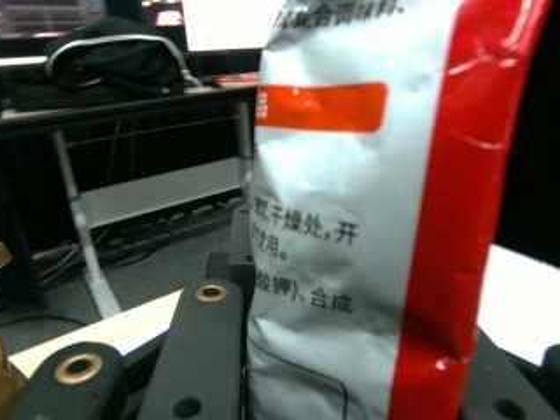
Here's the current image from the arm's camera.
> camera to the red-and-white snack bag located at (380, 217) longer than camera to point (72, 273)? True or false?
False.
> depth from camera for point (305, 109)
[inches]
2.5 in.
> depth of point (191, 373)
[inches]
2.4 in.
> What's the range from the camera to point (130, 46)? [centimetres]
94.4 cm.
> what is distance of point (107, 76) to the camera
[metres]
0.932 m.
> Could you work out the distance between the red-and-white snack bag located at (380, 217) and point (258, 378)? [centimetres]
3.9 cm.
